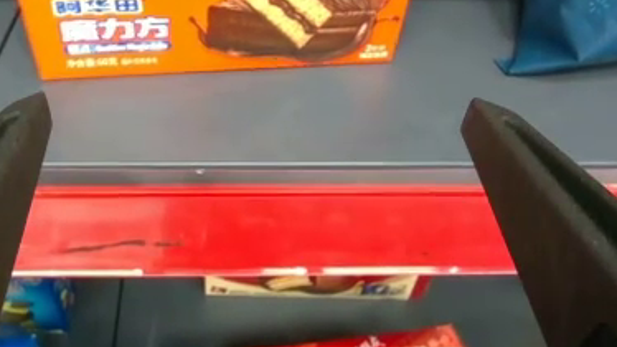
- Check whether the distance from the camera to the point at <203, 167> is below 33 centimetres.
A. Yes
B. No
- A
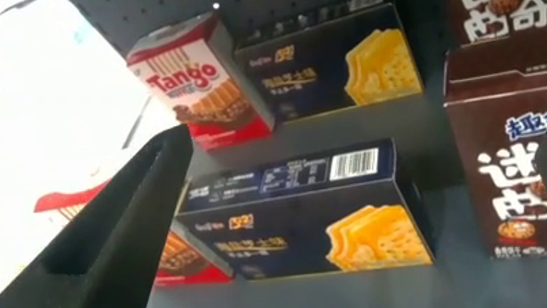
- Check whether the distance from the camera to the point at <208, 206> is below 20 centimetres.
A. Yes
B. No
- B
